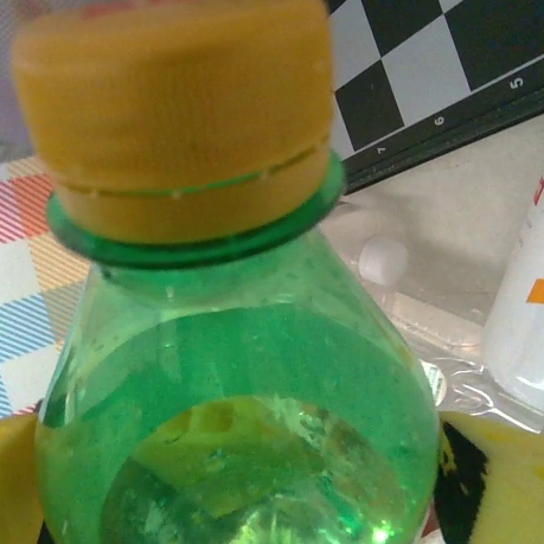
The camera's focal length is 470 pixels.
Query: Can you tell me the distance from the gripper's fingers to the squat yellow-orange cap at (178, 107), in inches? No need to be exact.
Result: I'd put it at 3 in.
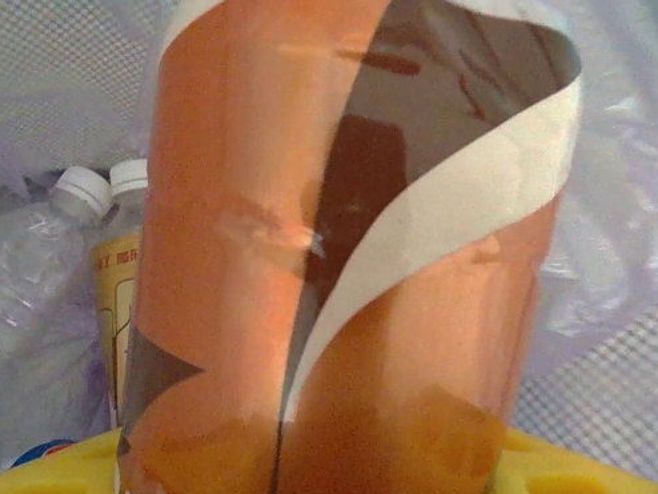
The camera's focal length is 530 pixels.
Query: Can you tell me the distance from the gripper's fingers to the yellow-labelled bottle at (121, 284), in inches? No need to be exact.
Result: I'd put it at 8 in.
